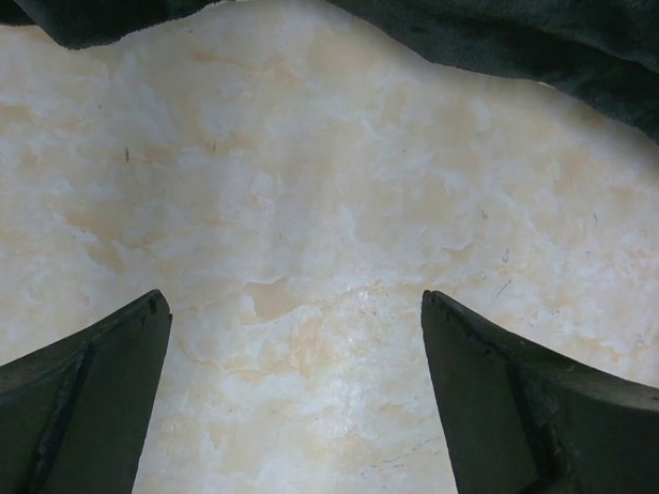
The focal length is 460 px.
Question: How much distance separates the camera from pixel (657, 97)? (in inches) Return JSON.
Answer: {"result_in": 11.9}

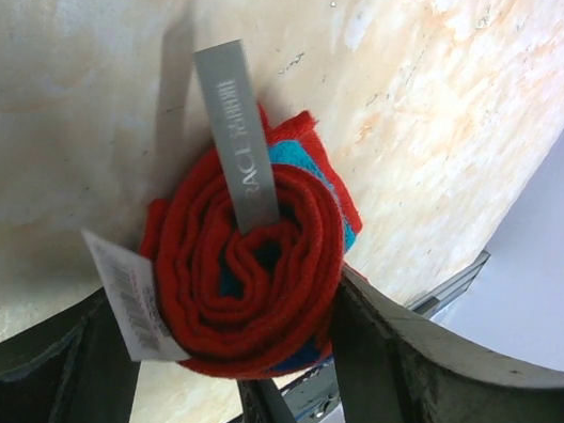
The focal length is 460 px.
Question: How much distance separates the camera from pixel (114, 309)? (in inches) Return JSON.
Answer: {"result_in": 4.3}

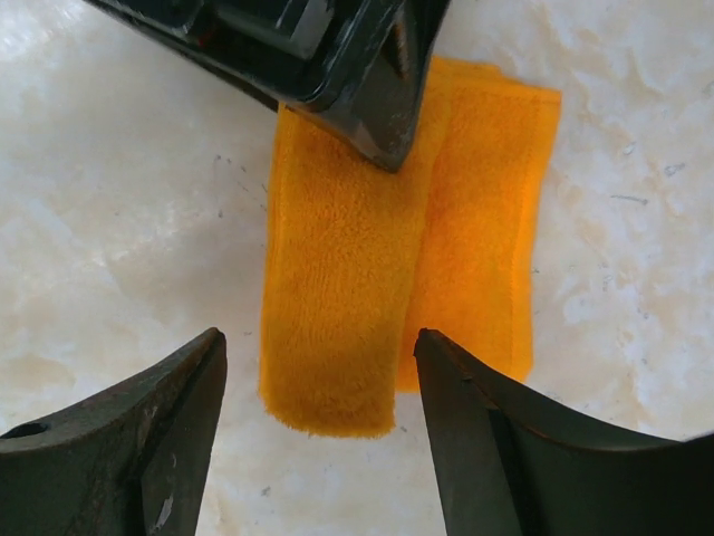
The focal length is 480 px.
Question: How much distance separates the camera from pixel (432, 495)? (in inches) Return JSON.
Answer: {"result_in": 8.7}

